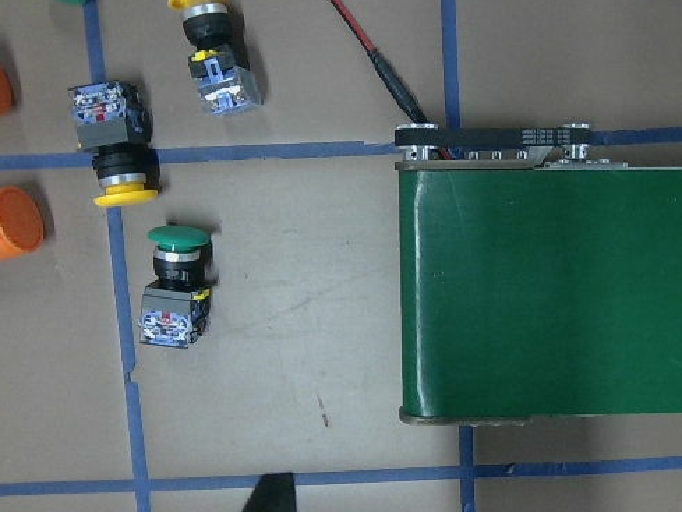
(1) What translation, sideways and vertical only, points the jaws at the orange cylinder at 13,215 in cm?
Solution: 29.2 centimeters left and 5.1 centimeters up
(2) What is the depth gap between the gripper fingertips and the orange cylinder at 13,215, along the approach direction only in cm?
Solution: 26.7 centimeters
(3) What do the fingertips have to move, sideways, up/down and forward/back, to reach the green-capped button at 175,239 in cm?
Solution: 18.6 centimeters left, 3.6 centimeters up and 26.7 centimeters forward
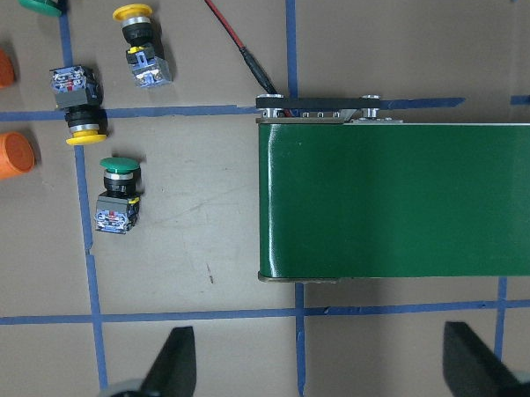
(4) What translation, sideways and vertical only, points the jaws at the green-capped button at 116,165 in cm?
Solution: 18.8 centimeters left and 5.0 centimeters up
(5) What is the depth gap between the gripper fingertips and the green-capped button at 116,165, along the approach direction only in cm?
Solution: 26.8 centimeters
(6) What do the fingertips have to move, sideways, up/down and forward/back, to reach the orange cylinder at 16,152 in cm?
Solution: 29.3 centimeters left, 6.3 centimeters up and 27.0 centimeters forward
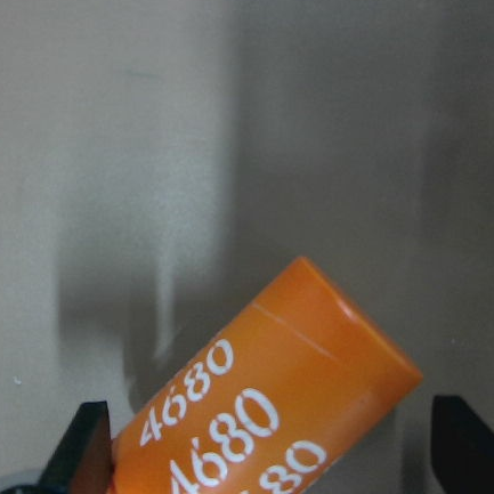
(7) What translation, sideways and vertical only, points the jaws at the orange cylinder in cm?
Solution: 0.4 centimeters right and 2.8 centimeters up
